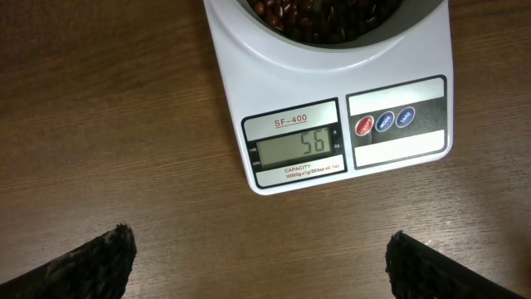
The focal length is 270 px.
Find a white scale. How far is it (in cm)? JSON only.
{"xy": [342, 111], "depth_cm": 18.6}
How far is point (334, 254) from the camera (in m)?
0.229
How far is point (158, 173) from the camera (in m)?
0.220
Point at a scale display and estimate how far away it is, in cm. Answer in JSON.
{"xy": [304, 144], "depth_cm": 19.4}
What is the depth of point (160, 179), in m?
0.220
